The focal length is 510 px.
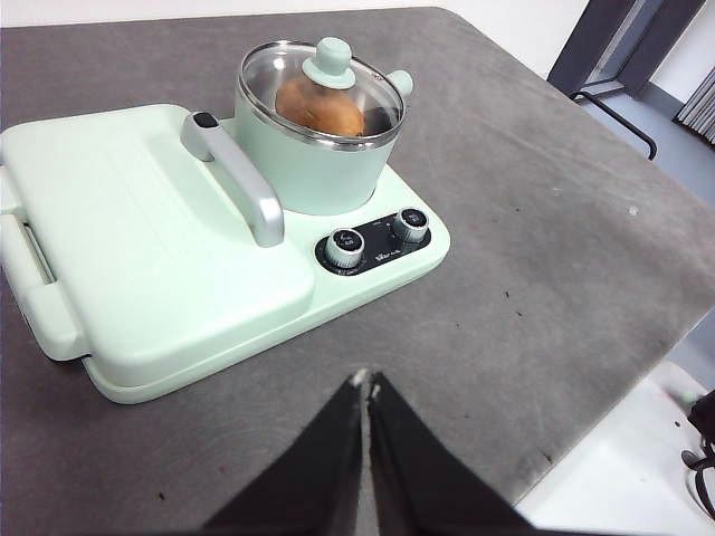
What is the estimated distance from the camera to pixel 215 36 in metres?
0.761

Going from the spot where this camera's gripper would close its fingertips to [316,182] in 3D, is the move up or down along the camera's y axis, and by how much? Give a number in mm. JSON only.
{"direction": "up", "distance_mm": 107}

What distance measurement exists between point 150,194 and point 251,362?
15.9cm

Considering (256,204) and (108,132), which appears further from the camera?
(108,132)

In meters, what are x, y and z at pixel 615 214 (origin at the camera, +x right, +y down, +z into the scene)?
(0.367, -0.079, 0.752)

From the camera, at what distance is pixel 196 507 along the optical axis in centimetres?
35.0

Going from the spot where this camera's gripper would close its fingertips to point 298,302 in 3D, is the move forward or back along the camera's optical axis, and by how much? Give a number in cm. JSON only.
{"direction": "forward", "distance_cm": 26.4}

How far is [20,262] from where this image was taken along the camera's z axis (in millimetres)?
352

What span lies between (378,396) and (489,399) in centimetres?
39.7

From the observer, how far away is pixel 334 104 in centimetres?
46.5

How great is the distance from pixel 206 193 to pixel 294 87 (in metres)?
0.138

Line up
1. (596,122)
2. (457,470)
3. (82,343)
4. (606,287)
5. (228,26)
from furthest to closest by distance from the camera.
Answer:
(596,122) → (228,26) → (606,287) → (82,343) → (457,470)

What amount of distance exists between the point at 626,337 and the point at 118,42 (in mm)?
739

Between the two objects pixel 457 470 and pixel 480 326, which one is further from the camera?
pixel 480 326

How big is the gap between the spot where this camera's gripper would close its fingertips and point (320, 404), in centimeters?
31.6

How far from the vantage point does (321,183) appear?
45.7 cm

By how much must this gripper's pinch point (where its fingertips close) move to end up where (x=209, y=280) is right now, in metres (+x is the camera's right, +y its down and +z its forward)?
(-0.114, -0.021, 0.244)

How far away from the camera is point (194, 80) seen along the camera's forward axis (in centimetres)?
67.3

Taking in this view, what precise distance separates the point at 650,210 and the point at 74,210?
77.4cm

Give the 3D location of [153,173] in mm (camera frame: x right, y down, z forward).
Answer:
(-175, -78, 419)

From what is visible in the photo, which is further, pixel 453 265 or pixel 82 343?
pixel 453 265

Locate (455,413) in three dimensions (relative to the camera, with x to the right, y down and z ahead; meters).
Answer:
(0.080, 0.130, 0.455)

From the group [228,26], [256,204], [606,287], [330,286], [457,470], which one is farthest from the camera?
[228,26]

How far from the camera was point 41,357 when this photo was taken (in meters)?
0.387

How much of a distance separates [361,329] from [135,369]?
21.4 cm

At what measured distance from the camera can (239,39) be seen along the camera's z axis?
30.55 inches

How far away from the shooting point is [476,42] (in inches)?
40.34
